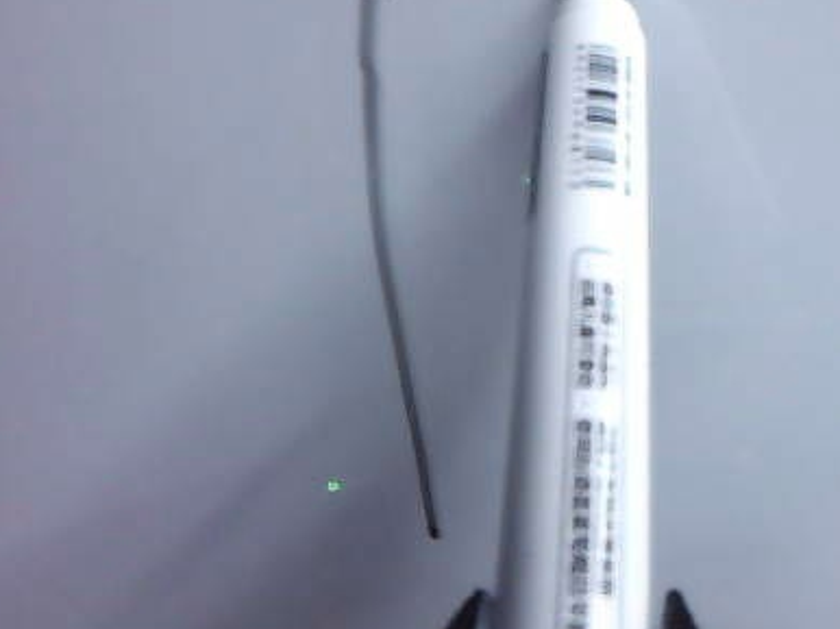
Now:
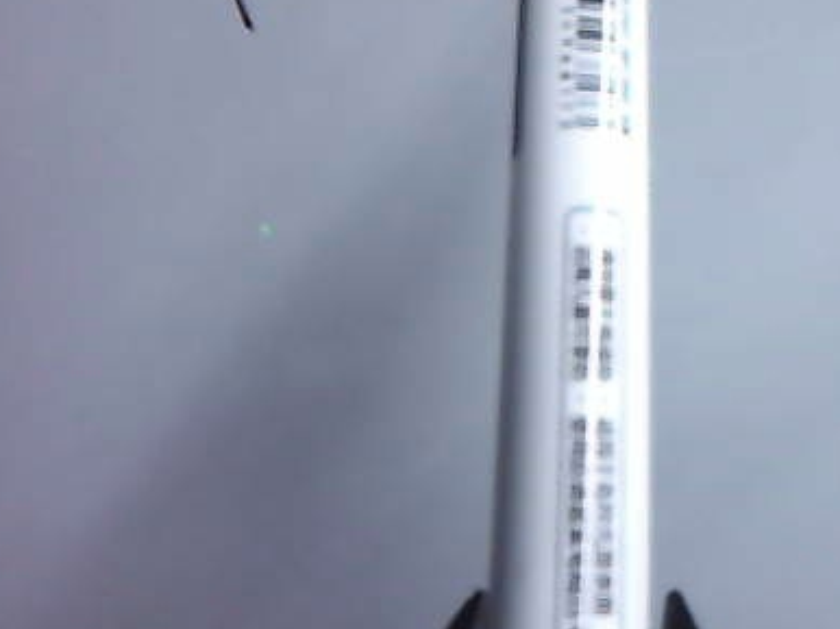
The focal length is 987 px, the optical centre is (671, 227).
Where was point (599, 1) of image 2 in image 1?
moved
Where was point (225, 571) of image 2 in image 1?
out of view
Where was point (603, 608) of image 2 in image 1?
moved
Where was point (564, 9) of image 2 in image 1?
moved
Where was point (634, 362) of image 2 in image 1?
moved
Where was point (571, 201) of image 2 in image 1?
moved
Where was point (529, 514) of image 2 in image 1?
moved
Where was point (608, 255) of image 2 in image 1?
moved
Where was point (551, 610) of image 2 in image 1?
moved
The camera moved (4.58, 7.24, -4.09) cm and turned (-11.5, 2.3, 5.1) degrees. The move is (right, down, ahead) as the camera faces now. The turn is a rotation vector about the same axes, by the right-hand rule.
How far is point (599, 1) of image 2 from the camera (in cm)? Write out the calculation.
Same point in image 1: it moved, so can't triangulate
Depth ≈ 10.4 cm
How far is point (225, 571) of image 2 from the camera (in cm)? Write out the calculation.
Same point in image 1: out of view, so can't triangulate
Depth ≈ 31.2 cm
